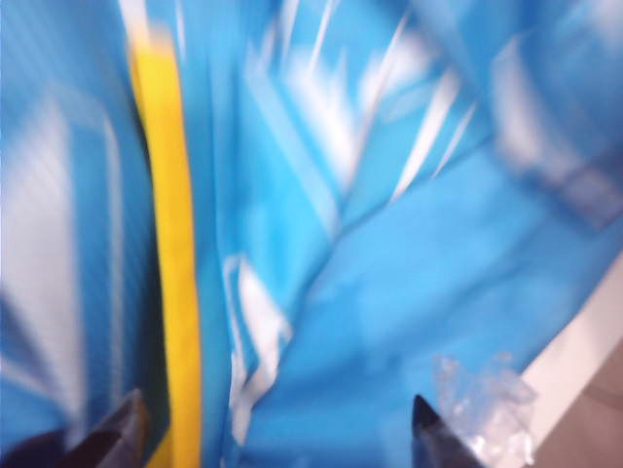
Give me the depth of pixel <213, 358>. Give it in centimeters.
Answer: 14.3
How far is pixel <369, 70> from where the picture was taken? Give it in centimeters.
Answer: 18.4
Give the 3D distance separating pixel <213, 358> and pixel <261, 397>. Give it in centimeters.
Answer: 2.5
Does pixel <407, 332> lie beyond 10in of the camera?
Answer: No
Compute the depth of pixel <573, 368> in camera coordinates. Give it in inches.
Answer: 9.4
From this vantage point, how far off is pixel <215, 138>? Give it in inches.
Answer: 6.0
